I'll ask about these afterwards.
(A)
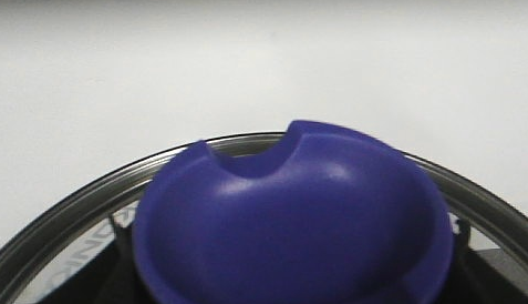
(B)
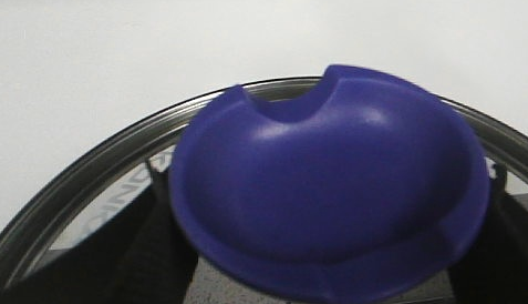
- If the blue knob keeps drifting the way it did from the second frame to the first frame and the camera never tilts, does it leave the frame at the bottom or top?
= bottom
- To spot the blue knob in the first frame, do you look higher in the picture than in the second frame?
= no
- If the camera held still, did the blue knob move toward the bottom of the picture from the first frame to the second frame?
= no
